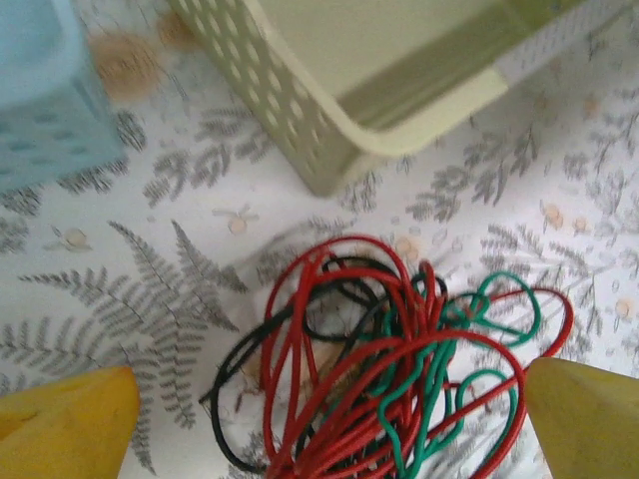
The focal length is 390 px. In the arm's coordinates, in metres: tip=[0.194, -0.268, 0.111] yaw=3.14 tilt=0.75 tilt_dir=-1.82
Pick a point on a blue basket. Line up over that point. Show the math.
Blue basket: at (58, 132)
Where the gripper would land: (299, 370)
Offset right in the picture ≈ -0.090 m
Offset up in the picture ≈ 0.085 m
Picture right, in the arm's axes = (cos(yaw), sin(yaw)) = (cos(3.14), sin(3.14)) = (-1.000, 0.002)
Picture up, in the arm's axes = (-sin(yaw), cos(yaw)) = (-0.002, -1.000)
Move = offset right × picture right + offset up × picture up = -0.090 × (-1.000, 0.002) + 0.085 × (-0.002, -1.000) = (0.090, -0.085) m
Goal = tip + move = (0.194, -0.268) + (0.090, -0.085) = (0.284, -0.353) m
Distance to move = √(0.090² + (-0.085)²) = 0.124 m
Already lined up (within 0.02 m)? 0.124 ≥ 0.02, so no
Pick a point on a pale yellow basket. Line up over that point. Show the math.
Pale yellow basket: at (353, 84)
Where the gripper would land: (299, 370)
Offset right in the picture ≈ 0.037 m
Offset up in the picture ≈ 0.154 m
Picture right, in the arm's axes = (cos(yaw), sin(yaw)) = (cos(3.14), sin(3.14)) = (-1.000, 0.002)
Picture up, in the arm's axes = (-sin(yaw), cos(yaw)) = (-0.002, -1.000)
Move = offset right × picture right + offset up × picture up = 0.037 × (-1.000, 0.002) + 0.154 × (-0.002, -1.000) = (-0.037, -0.154) m
Goal = tip + move = (0.194, -0.268) + (-0.037, -0.154) = (0.157, -0.422) m
Distance to move = √((-0.037)² + (-0.154)²) = 0.158 m
Already lined up (within 0.02 m)? 0.158 ≥ 0.02, so no
